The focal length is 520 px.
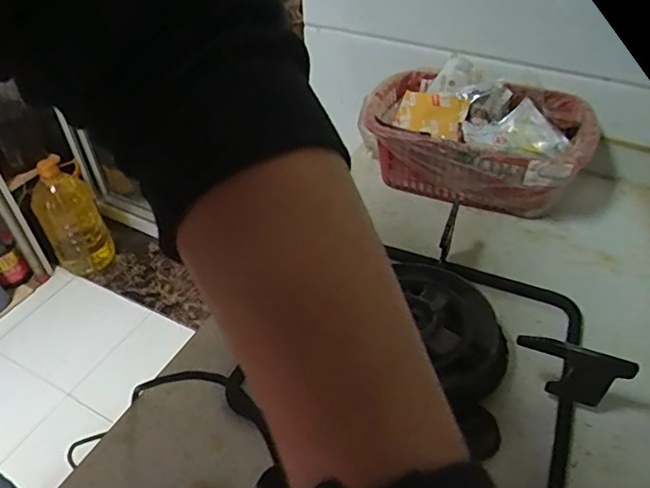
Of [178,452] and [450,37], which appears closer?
[178,452]

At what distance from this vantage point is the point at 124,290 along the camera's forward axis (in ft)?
4.95

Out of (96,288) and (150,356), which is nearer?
(150,356)

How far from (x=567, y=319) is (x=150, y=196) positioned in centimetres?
34.7

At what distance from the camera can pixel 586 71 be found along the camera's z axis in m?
0.48

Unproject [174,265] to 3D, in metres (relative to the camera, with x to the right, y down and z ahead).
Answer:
(-0.444, 0.064, 1.521)

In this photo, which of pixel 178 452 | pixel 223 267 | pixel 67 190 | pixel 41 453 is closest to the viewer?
pixel 223 267

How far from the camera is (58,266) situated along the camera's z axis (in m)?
1.54

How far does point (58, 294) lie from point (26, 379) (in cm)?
29.1

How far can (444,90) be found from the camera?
0.55m

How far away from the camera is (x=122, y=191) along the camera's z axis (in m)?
1.62

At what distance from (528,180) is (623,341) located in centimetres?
15.2

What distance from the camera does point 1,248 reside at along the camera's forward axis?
141.9 centimetres

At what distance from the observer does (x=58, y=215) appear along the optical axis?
1425 mm

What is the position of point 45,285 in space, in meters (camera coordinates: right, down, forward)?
(-0.823, 0.123, 1.523)

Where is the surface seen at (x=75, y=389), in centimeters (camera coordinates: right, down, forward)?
(-61.7, 35.9, 127.9)

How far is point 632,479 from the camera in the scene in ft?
1.08

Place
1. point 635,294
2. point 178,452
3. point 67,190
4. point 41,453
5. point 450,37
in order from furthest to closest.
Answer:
point 67,190 → point 41,453 → point 450,37 → point 635,294 → point 178,452

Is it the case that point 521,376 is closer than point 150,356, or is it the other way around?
point 521,376

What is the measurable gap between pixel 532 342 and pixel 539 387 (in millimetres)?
52

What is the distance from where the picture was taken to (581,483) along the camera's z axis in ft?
1.08

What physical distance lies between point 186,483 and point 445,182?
0.35 m

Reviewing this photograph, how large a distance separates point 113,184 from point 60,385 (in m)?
0.64
